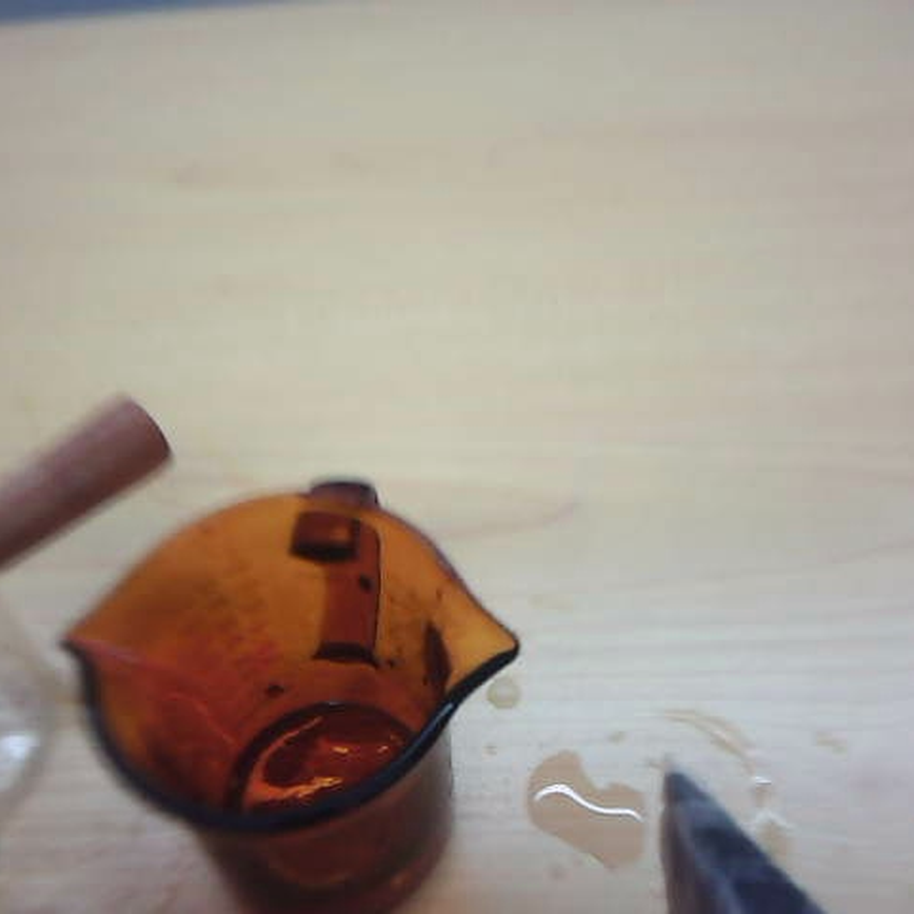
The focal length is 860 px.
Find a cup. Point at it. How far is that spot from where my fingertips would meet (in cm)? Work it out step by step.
Where the fingertips would meet: at (320, 791), depth ≈ 9.6 cm
Cup: at (290, 703), depth ≈ 18.2 cm
Forward = object depth - fingertip depth = 18.2 - 9.6 = 8.6 cm
Right of the fingertips ≈ -1.4 cm
Down from the fingertips ≈ 1.5 cm
Total distance = √(forward² + right² + down²) = √(8.6² + (-1.4)² + 1.5²) = 8.8 cm
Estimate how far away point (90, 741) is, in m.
0.187
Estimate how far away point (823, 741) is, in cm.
17.5
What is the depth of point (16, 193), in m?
0.354
